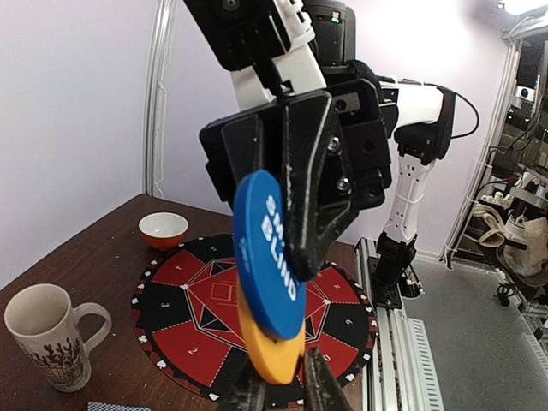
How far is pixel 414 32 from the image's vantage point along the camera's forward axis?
598mm

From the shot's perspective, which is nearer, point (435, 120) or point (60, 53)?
point (435, 120)

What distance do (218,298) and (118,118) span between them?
566mm

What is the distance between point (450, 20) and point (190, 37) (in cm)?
74.2

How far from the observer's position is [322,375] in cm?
7.1

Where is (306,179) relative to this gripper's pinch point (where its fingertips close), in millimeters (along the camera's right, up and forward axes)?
(8, 64, 7)

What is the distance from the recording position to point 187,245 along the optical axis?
66.7 cm

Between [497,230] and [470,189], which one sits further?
[497,230]

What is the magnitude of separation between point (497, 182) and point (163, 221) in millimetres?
927

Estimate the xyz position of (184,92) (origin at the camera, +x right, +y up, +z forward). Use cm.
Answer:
(-29.7, 37.1, 79.2)

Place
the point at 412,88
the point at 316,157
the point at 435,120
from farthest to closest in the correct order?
the point at 435,120
the point at 412,88
the point at 316,157

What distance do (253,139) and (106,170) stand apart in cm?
75.1

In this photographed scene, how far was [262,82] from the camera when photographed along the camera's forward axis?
0.455 feet

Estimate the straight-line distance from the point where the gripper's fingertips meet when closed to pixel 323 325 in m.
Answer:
0.451

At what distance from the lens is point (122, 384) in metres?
0.319

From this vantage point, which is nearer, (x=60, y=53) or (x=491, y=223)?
(x=60, y=53)

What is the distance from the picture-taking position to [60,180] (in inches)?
20.83

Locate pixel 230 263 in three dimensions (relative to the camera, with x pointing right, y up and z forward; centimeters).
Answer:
(-11.5, -11.1, 63.6)

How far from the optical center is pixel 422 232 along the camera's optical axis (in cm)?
81.3

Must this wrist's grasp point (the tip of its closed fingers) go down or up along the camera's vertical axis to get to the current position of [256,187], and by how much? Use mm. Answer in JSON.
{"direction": "up", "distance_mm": 59}

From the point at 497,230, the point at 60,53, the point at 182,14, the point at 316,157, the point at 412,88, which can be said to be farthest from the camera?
the point at 497,230

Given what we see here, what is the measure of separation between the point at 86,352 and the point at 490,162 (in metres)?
0.993

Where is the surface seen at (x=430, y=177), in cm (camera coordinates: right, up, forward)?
(42.5, 10.4, 74.8)

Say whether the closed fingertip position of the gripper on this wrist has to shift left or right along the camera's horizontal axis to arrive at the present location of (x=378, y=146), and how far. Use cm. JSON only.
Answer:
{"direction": "right", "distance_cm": 5.4}

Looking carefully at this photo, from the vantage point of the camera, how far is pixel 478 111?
63.9 cm

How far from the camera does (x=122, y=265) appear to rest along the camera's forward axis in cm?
55.0

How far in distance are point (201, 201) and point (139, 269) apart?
15.75 inches
